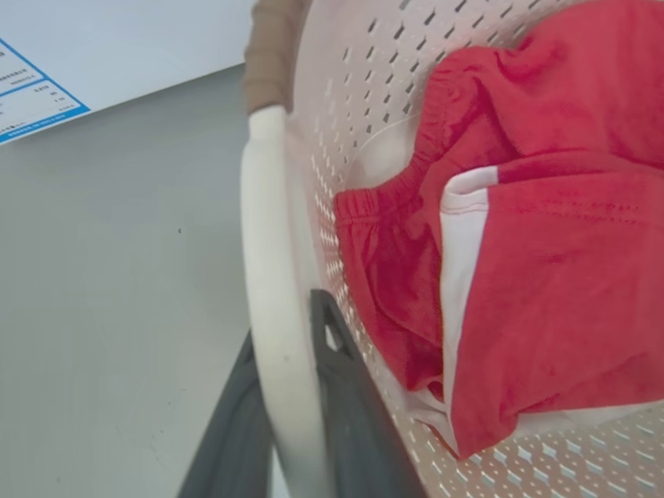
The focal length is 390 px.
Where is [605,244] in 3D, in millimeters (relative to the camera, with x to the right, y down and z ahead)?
(106, -2, 153)

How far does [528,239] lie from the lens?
0.157 metres

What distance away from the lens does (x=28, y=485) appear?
221 millimetres

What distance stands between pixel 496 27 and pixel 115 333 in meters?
0.257

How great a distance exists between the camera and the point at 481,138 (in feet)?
0.548

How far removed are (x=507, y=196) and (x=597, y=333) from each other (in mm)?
68

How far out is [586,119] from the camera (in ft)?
0.520

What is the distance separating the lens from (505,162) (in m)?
0.165

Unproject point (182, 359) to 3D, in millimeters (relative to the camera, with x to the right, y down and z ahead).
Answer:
(-87, 64, 216)

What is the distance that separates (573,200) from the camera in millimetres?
152

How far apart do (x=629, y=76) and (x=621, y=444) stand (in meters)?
0.174

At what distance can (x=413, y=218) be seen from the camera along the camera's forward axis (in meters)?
0.182

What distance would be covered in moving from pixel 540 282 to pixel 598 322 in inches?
1.13

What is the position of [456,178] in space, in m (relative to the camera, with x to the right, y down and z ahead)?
(0.050, -0.029, 0.159)

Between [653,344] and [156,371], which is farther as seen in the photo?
[156,371]

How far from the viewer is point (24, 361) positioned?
0.225 metres

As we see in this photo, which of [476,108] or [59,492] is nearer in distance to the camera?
[476,108]

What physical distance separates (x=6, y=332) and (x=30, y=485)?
0.098 m

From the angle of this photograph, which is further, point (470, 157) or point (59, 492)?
point (59, 492)

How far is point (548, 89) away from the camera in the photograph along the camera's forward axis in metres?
0.157

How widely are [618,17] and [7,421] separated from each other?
0.390 m
